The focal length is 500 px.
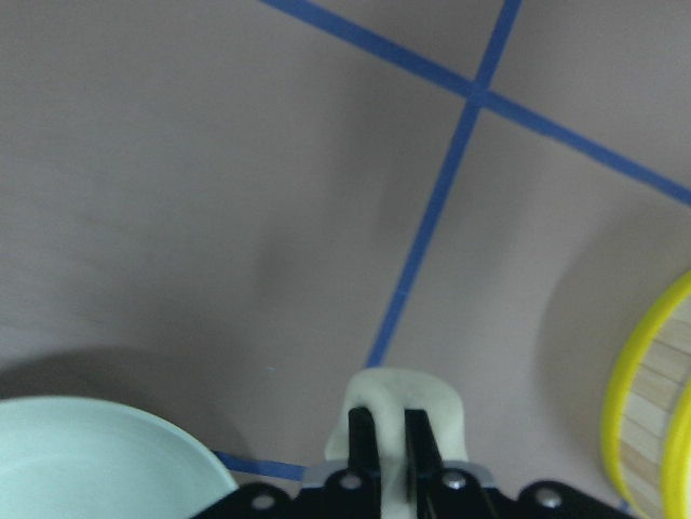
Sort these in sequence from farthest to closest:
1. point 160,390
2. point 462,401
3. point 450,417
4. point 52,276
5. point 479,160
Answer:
point 462,401
point 479,160
point 160,390
point 52,276
point 450,417

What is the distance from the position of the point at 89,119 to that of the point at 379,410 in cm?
18.8

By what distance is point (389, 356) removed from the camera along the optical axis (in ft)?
0.975

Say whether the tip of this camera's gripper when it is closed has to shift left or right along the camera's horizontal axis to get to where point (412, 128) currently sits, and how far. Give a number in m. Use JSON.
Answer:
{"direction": "right", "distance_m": 0.022}

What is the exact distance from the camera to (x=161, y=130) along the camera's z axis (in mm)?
240

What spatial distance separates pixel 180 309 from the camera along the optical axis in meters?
0.260

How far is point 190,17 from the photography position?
23.4cm

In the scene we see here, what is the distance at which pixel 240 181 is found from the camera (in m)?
0.255

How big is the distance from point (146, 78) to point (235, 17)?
51 mm

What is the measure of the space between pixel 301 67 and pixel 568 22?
6.14 inches

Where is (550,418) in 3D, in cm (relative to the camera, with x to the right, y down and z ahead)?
(13.6, 10.9, 33.9)

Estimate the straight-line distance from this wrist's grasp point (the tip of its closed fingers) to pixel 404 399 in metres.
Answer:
0.014

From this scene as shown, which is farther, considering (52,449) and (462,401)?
(462,401)

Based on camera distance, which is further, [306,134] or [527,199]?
[527,199]

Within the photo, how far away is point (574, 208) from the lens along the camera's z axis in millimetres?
309

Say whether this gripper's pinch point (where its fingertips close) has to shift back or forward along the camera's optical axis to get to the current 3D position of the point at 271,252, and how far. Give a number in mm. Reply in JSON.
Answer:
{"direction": "forward", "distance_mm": 106}

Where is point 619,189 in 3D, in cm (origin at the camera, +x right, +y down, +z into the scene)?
(17.0, -4.3, 31.4)

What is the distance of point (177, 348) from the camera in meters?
0.264

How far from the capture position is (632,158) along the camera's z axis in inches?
12.28

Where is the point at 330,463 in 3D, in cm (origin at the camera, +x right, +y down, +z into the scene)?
(-0.5, 5.1, 12.4)

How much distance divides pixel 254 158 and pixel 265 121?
0.063 ft

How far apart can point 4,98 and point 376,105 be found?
0.569ft

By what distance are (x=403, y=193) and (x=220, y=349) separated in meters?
0.132

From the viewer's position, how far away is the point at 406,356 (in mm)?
300

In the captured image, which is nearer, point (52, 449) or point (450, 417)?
point (450, 417)

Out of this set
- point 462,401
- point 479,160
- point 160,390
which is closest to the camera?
point 160,390

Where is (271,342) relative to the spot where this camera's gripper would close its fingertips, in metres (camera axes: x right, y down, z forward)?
(-0.055, -0.012, 0.116)
